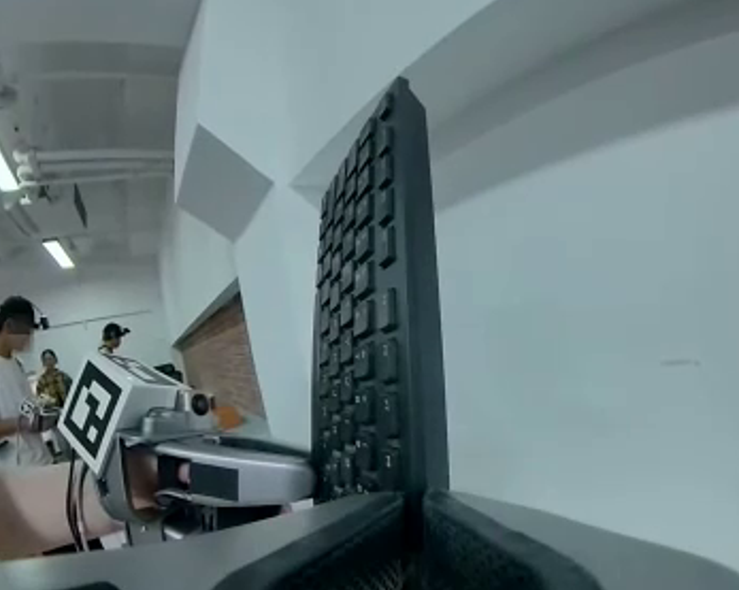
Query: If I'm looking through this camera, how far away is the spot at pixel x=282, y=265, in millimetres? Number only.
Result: 688
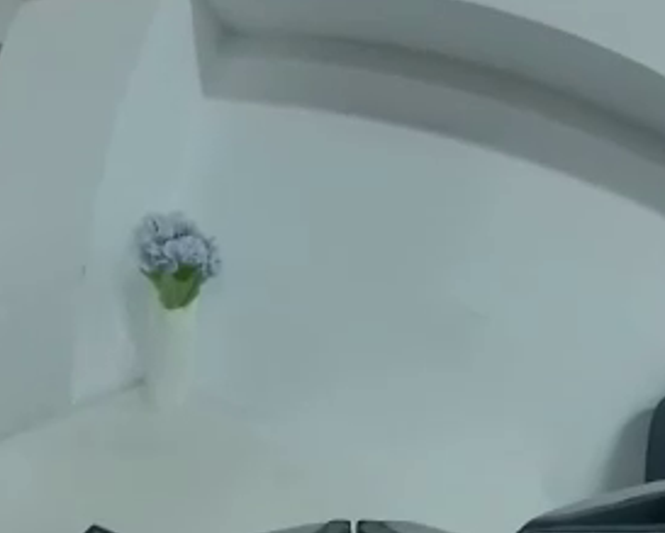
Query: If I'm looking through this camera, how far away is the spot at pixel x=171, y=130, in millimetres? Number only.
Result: 624
